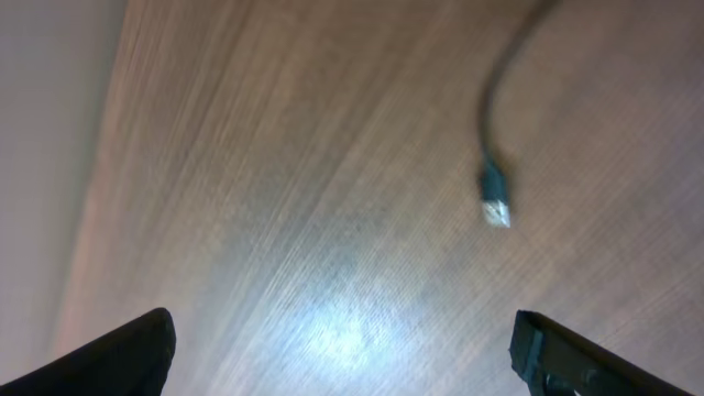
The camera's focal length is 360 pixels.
Operator: How far do I need to slide sideways to line up with the small plug at (492,182)? Roughly is fine.
Robot: Close to 8 centimetres to the right.
Operator: How far in front of the end effector tip, along its axis, is the small plug at (492,182)? Roughly is fine.
Robot: 11 centimetres from the fingertips.
